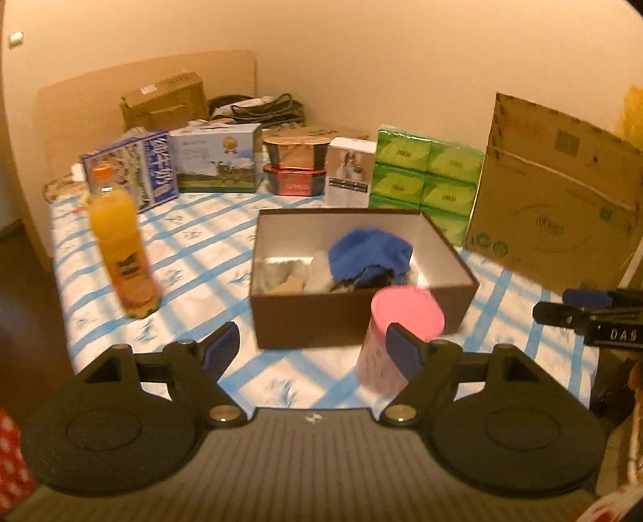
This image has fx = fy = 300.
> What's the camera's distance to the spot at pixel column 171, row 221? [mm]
757 mm from the camera.
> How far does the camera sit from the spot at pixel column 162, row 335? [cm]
Its depth is about 44.3 cm.
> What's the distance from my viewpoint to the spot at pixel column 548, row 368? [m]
0.381 m from the camera.
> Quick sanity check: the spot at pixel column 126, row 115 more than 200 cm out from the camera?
no
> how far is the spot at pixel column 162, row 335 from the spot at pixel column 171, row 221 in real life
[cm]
Just about 41.0 cm.
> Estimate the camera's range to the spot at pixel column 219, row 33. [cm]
136.8 cm.
